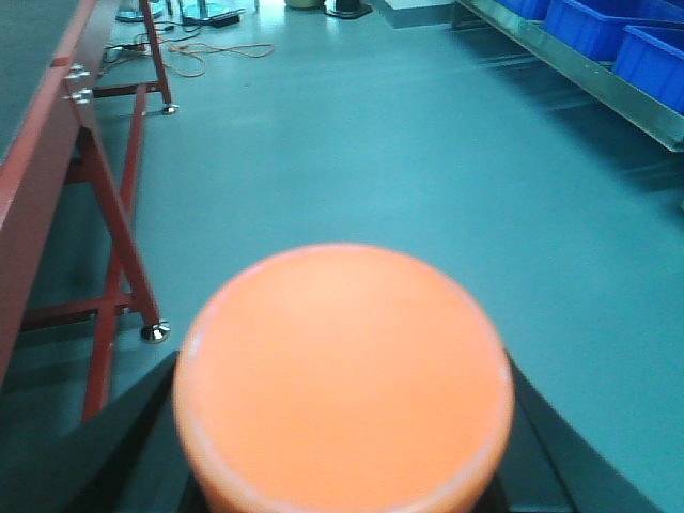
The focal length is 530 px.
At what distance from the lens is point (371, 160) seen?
2.084 meters

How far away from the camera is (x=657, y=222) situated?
5.782 feet

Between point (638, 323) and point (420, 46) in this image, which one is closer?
point (638, 323)

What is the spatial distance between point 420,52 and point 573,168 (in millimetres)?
1190

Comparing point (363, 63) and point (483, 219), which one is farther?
point (363, 63)

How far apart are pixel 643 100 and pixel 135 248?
59.83 inches

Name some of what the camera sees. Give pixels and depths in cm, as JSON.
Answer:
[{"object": "orange disc", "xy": [342, 374], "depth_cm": 8.4}]

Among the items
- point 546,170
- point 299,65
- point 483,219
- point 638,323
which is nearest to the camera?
point 638,323

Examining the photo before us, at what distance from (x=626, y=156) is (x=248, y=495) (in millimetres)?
2315

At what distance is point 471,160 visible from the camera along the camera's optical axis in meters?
2.063

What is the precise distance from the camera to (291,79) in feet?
8.703

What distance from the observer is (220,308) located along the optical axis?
3.66 inches

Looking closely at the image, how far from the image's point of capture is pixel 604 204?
1839 mm

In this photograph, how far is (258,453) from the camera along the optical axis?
2.96 inches

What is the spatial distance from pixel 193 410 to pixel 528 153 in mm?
2193

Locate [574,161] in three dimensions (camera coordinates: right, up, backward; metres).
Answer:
(0.923, 0.264, -2.043)

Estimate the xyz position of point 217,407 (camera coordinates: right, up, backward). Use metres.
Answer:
(-0.017, -0.026, -0.080)

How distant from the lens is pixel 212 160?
2.103 meters
